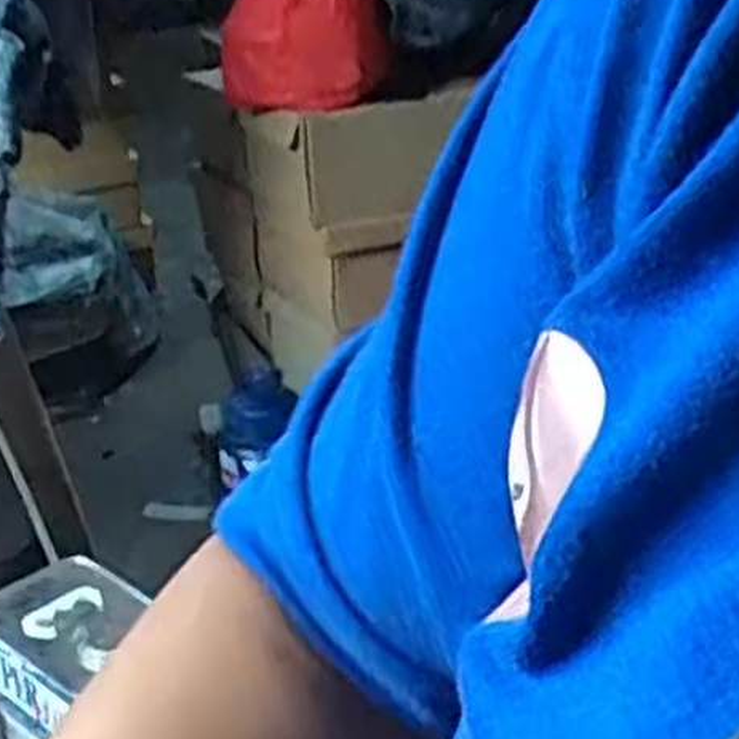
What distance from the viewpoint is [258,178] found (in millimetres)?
1111

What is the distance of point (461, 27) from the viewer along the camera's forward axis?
3.894ft

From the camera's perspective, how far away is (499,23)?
1.24m

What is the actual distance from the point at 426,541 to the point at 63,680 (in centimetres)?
63.4

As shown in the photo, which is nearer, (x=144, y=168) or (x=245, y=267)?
(x=245, y=267)

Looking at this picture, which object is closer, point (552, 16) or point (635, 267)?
point (635, 267)

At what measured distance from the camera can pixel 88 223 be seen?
179.0 cm

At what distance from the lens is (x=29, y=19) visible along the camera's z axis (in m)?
0.98

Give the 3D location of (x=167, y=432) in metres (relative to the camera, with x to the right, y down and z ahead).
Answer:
(-0.272, 0.085, 1.605)

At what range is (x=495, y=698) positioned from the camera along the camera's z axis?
0.627ft

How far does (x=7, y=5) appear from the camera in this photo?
37.45 inches

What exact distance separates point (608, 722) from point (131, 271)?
5.618 ft

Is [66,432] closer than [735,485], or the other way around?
[735,485]

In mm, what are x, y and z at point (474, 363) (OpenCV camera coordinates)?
(21, -1, 245)

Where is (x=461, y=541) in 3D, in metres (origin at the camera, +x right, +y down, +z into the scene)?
(0.020, 0.037, 0.256)

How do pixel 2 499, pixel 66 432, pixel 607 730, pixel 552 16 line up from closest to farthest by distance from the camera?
pixel 607 730 < pixel 552 16 < pixel 2 499 < pixel 66 432

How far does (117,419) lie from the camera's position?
1700mm

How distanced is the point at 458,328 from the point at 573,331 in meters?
0.05

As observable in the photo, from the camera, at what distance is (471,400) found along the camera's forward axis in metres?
0.24

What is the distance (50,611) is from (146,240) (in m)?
1.14

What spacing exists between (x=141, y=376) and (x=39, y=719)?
945mm

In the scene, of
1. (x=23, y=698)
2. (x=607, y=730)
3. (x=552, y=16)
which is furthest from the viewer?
(x=23, y=698)
